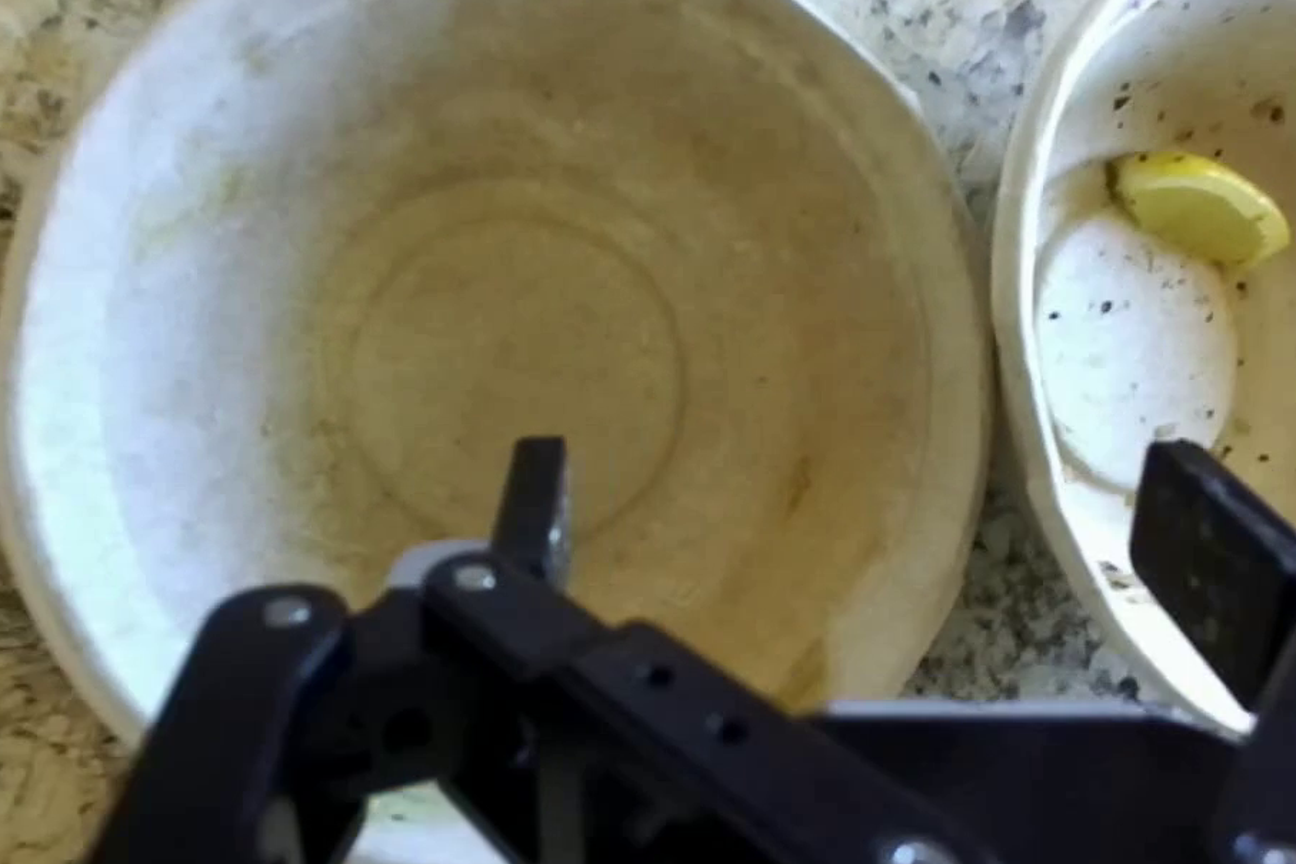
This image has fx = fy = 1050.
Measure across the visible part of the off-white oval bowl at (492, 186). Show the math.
Actual size: about 19.8 cm
Opposite edges: (0, 324), (973, 277)
Size in the image = sqrt((973 - 0)^2 + (324 - 277)^2) = 974 px
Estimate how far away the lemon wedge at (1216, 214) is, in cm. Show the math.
Actual size: about 5.5 cm
Opposite edges: (1114, 159), (1281, 250)
Size in the image = sqrt((1281 - 1114)^2 + (250 - 159)^2) = 190 px
Distance from the camera = focal length * actual size / size in the image = 1050 * 5.5 / 190 = 30.4 cm
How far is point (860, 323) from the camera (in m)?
0.265
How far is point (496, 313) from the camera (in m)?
0.266
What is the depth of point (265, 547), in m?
0.243
